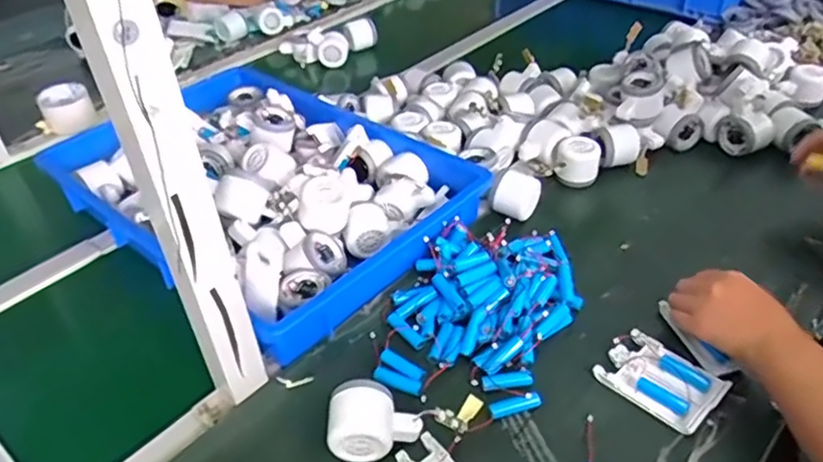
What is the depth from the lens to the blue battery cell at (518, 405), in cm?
60.4
